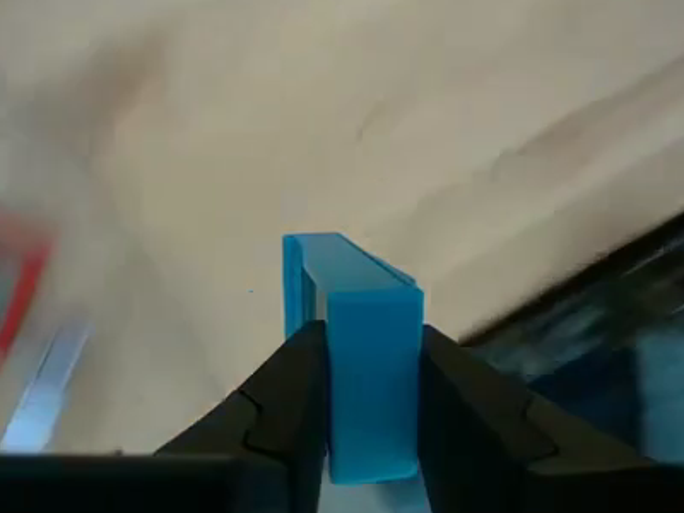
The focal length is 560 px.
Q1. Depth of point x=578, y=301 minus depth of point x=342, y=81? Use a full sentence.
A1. Taking point x=342, y=81 as the reference, point x=578, y=301 is farther away by 7.6 cm.

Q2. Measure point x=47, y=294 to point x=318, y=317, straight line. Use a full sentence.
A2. The actual distance between point x=47, y=294 and point x=318, y=317 is close to 21.1 cm.

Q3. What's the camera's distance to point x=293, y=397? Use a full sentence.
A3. The distance from the camera to point x=293, y=397 comes out to 7.2 cm.

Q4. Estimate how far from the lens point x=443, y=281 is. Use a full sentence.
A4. The image puts point x=443, y=281 at a depth of 32.6 cm.

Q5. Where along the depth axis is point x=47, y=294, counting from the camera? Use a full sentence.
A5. The range from the camera to point x=47, y=294 is 26.5 cm.

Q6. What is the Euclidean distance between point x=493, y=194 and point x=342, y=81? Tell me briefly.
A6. Straight-line distance, point x=493, y=194 to point x=342, y=81: 10.8 cm.

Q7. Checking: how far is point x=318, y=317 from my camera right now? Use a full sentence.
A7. The range from the camera to point x=318, y=317 is 10.9 cm.

